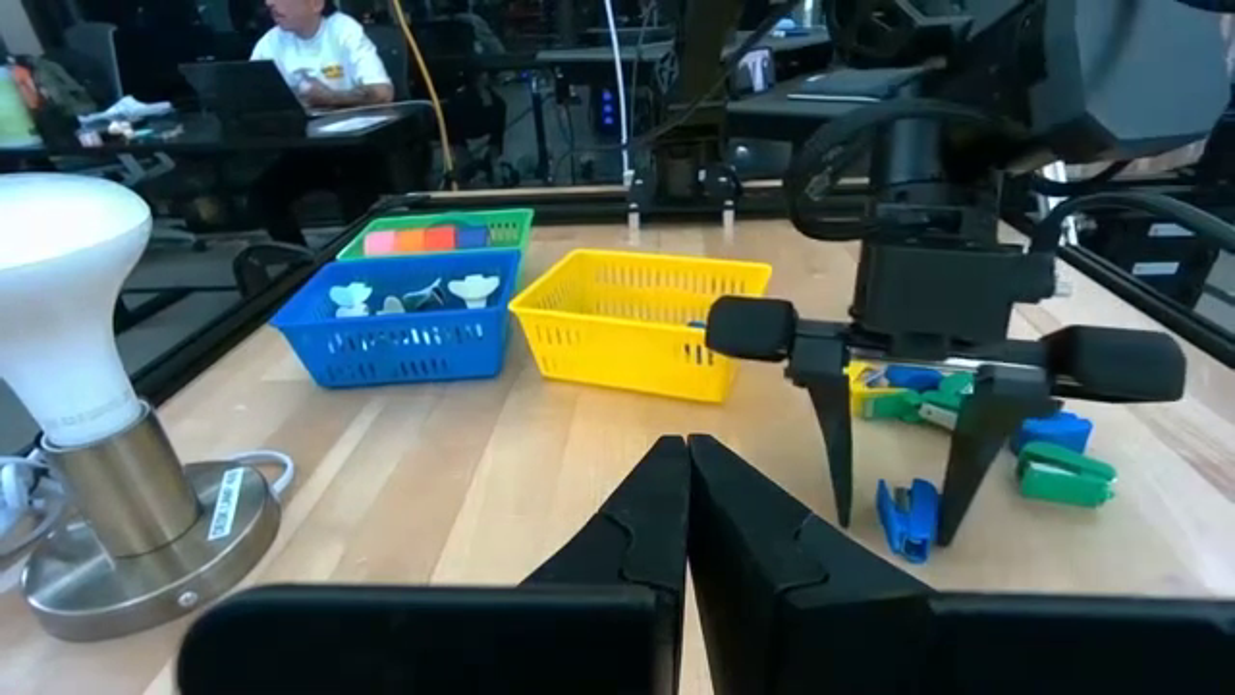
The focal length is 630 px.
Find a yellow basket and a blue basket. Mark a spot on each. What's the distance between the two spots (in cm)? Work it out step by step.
Yellow basket: at (589, 344), depth: about 38.5 cm
Blue basket: at (439, 344), depth: about 40.9 cm
Offset across the image: about 10.0 cm
Depth offset = 40.9 - 38.5 = 2.4 cm
Straight-line distance = sqrt(offset across the image^2 + depth offset^2) = sqrt(10.0^2 + 2.4^2) = 10.3 cm
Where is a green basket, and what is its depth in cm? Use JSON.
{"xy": [508, 222], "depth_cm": 58.7}
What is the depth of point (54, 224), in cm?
20.8
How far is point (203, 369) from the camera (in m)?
0.464
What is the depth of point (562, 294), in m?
0.466
